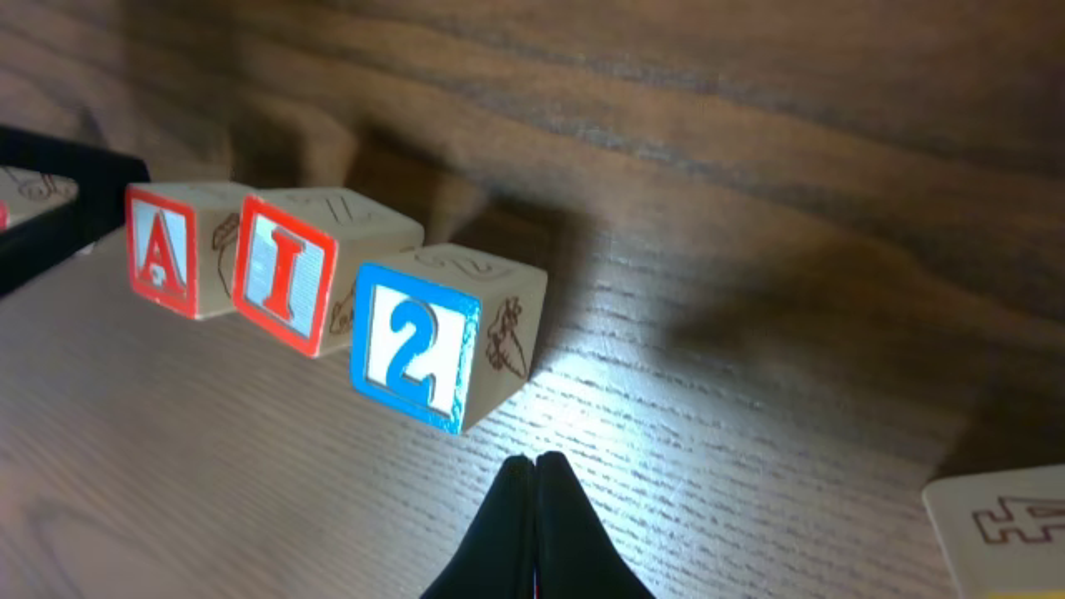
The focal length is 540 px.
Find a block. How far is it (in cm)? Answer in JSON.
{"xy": [450, 300], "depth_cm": 10.0}
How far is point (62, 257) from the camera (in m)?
0.137
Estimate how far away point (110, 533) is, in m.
0.253
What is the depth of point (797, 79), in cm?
9.5
